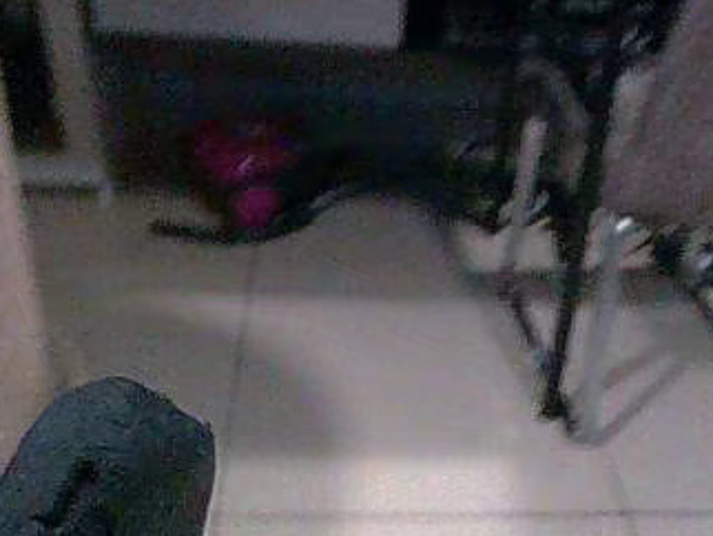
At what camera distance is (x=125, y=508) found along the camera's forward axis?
7.7cm

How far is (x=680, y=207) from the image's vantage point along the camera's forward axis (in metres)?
1.071

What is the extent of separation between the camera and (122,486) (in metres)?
0.078

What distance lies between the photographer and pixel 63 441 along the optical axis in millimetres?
80

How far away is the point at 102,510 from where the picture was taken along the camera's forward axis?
0.075m

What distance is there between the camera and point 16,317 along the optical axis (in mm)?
708

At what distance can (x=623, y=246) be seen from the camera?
114.2 cm

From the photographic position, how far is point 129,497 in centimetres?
7.8
